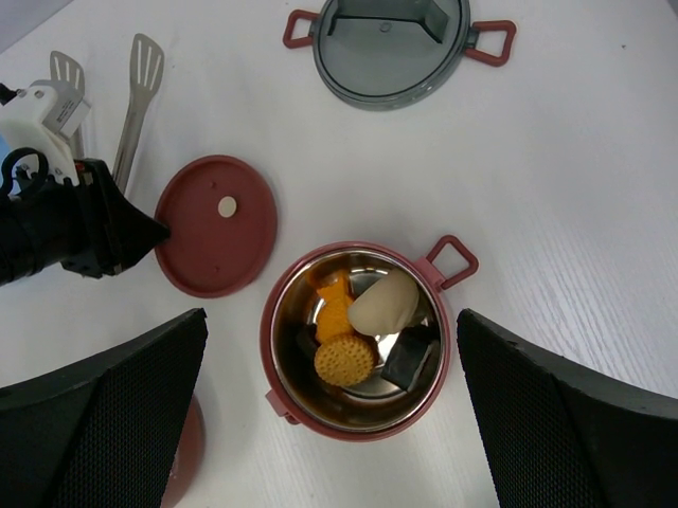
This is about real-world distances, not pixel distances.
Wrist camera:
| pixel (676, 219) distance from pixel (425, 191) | 7.2 in |
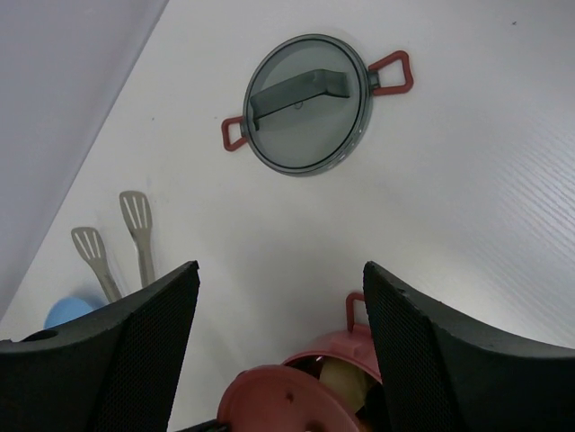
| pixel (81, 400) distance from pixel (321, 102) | 12.8 in |
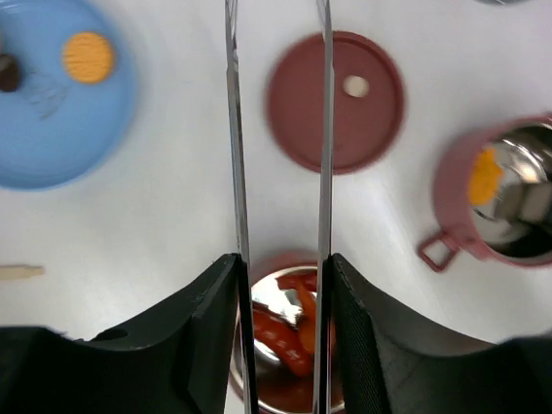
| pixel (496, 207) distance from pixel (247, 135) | 11.0 in |
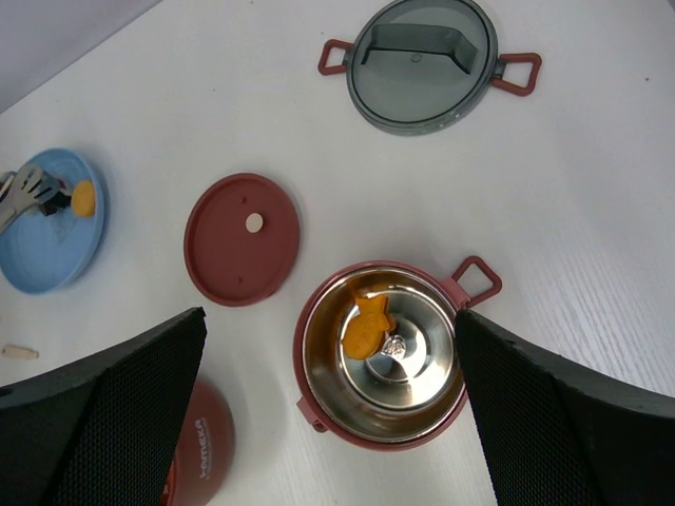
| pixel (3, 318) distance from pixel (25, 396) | 26.3 in |
